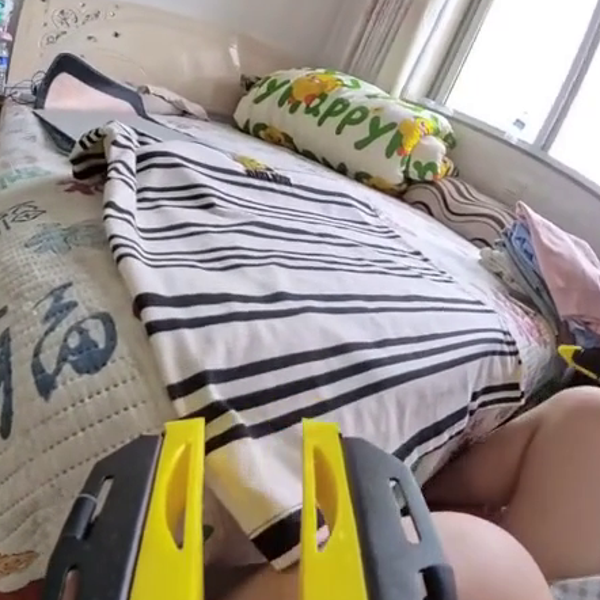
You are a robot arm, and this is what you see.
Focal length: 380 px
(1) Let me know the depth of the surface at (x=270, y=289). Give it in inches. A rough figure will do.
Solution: 12
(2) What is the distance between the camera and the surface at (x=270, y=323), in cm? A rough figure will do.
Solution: 26
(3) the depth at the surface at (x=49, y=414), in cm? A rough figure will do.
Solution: 16
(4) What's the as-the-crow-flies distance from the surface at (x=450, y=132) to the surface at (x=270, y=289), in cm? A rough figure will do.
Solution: 199
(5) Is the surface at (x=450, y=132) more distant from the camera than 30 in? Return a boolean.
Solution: True
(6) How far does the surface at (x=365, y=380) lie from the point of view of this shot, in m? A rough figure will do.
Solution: 0.27
